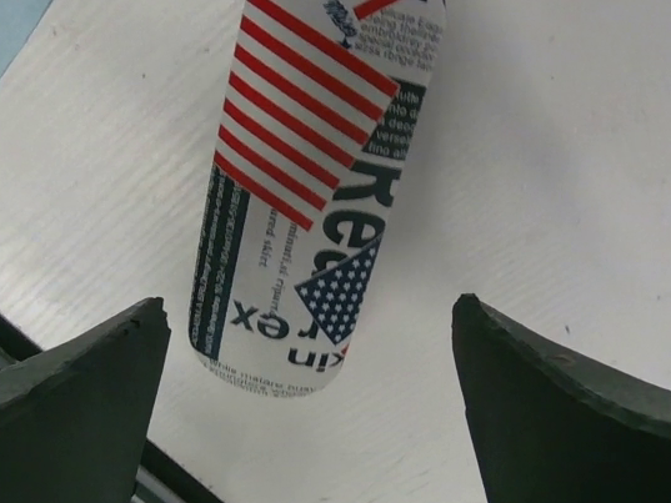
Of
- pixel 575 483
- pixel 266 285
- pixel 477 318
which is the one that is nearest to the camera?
pixel 575 483

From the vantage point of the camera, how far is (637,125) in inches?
7.57

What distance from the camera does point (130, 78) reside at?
18.0 centimetres

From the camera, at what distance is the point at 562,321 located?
0.224 meters

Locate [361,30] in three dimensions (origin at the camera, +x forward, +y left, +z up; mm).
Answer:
(146, -7, 61)

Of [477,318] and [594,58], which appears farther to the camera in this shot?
[594,58]

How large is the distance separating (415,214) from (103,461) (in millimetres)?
138

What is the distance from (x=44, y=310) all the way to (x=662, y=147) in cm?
24.7

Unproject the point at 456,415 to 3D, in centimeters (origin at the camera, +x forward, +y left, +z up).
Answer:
(24.1, -5.3, -7.3)

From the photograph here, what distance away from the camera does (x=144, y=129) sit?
7.38 inches

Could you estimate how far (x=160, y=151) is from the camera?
19.1 cm

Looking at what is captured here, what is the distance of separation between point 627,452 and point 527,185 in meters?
0.145

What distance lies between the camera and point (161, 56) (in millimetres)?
178

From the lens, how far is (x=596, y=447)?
0.075m

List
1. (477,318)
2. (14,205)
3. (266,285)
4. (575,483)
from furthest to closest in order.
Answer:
(14,205), (266,285), (477,318), (575,483)

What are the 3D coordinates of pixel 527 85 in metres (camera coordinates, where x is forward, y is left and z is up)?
(0.186, -0.065, 0.057)

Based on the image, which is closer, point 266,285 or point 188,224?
point 266,285

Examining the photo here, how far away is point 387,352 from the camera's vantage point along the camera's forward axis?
22.7cm

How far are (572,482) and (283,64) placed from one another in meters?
0.124

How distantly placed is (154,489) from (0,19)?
0.703ft

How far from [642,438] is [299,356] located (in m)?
0.129

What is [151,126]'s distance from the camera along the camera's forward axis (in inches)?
7.37

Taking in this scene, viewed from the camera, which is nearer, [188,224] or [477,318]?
[477,318]
